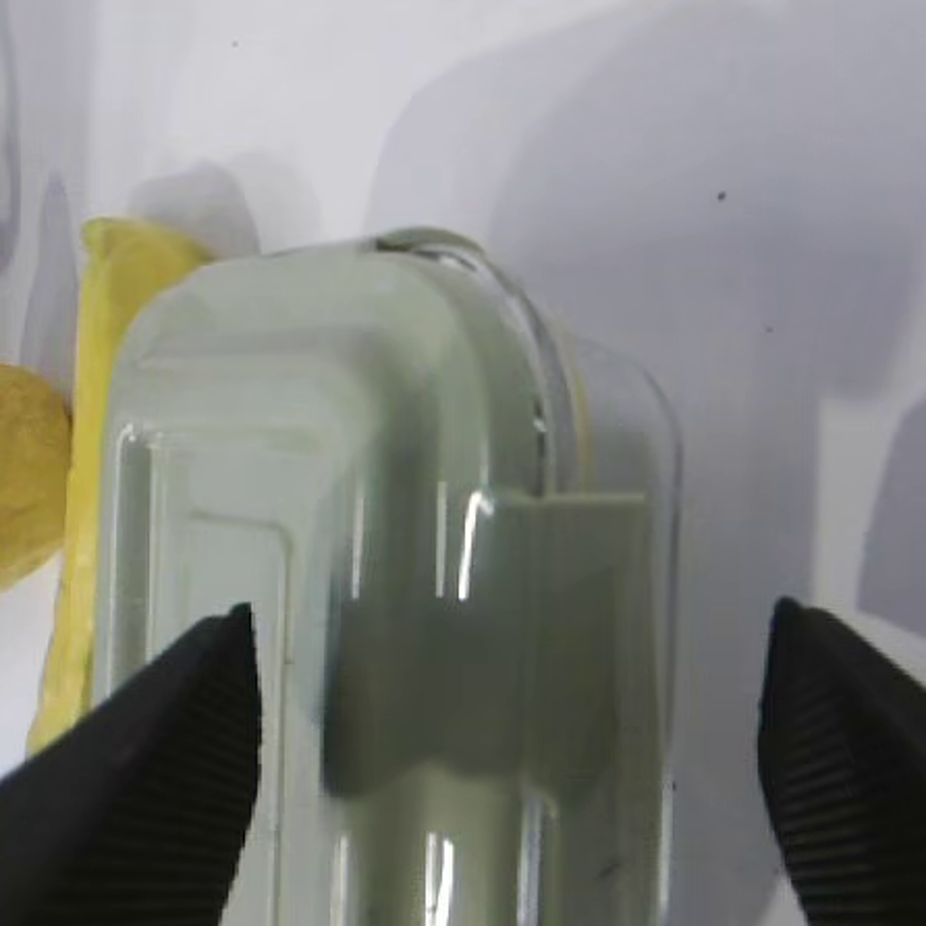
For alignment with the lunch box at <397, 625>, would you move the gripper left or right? left
